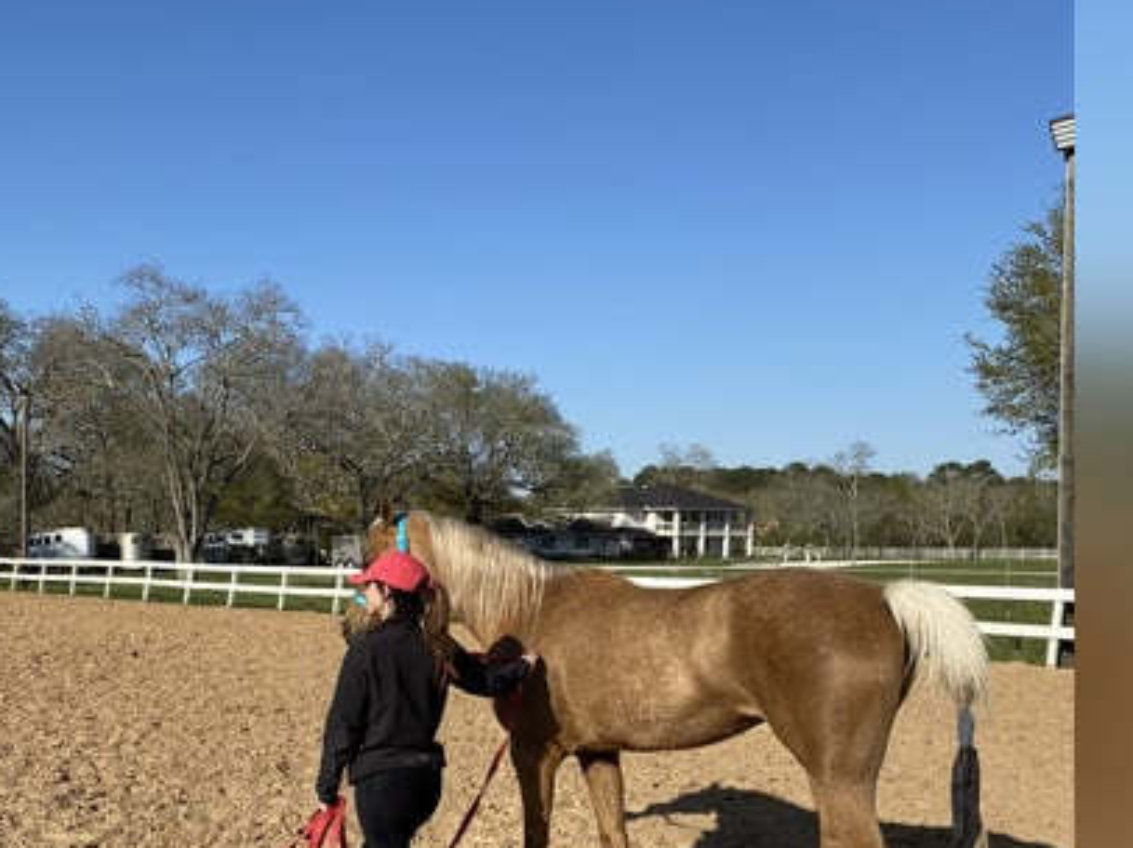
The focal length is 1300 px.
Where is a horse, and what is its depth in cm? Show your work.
Position in the image: (713, 695)
Endpoints: (366, 562), (975, 807)
Span in the image = sqrt((975 - 366)**2 + (807 - 562)**2) = 656 px
True span ~ 225.0 cm
Depth = focal length * true span / span in the image = 1300 * 225.0 / 656 = 445.9 cm
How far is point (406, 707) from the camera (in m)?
3.944
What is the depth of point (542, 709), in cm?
473.5
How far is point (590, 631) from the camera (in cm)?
469.2
